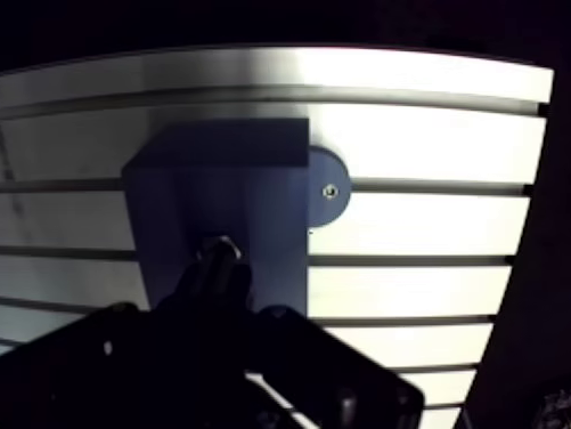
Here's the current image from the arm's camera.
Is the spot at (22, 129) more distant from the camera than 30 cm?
No
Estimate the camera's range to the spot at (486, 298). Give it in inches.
11 in from the camera.
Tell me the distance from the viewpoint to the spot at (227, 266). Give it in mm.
The depth is 163 mm.
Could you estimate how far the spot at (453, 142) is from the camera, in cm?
22 cm, roughly.
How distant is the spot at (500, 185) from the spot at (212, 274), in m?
roughly 0.18 m
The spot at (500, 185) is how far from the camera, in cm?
I'd estimate 24 cm.
